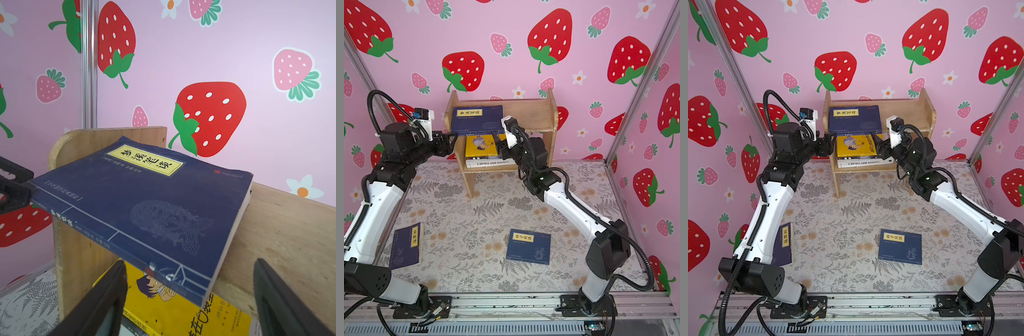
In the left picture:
What move in the plane normal to the approach direction makes the tool tip face the yellow book at (215, 317) head-on?
The move is 3.5 cm right and 19.4 cm down.
In the direction the gripper is pointing, how far off is the yellow book at (215, 317)?
7.5 cm ahead.
